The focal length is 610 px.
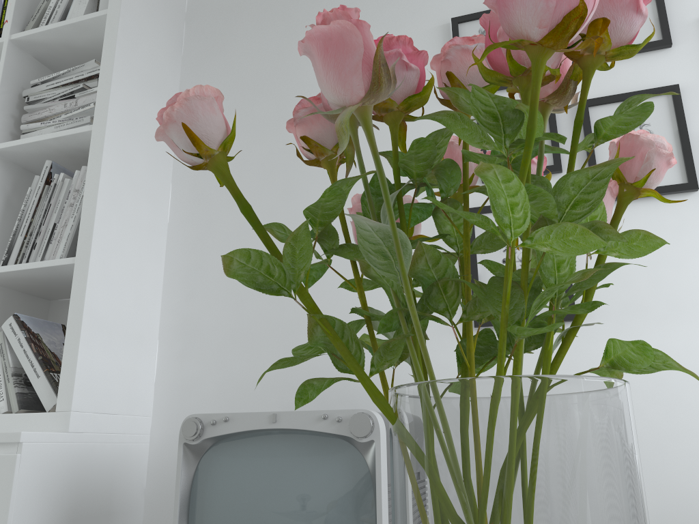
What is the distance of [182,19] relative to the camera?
2.05 meters

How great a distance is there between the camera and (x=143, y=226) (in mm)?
1729

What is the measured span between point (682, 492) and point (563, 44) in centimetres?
122

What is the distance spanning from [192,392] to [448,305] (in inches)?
53.9

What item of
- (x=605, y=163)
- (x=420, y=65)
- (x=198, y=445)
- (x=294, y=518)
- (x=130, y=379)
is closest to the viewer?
(x=605, y=163)

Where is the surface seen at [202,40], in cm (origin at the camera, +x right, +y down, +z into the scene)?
(-49, -74, 201)

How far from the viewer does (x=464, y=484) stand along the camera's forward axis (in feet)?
1.13

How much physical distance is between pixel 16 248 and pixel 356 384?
100 centimetres

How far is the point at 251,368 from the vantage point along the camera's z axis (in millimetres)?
1623

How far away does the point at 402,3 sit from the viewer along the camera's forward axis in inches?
70.9

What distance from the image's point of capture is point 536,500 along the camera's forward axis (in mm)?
330

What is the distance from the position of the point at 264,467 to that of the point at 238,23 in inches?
57.2

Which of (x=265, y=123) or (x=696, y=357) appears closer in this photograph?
(x=696, y=357)

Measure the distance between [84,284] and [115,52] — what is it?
67 centimetres

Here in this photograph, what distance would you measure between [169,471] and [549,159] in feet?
4.20

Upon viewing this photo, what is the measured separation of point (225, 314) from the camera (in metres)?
1.69

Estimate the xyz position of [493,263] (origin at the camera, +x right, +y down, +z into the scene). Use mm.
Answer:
(99, 1, 418)

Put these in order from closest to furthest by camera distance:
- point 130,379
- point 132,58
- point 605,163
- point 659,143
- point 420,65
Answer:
point 605,163 → point 420,65 → point 659,143 → point 130,379 → point 132,58

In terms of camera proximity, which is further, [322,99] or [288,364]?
[322,99]

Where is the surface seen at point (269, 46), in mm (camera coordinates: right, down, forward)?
(-254, -683, 1915)

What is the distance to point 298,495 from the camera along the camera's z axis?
1.10 metres

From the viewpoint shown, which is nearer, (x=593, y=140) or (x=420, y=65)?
(x=593, y=140)

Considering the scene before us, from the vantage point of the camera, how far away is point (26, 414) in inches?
56.6
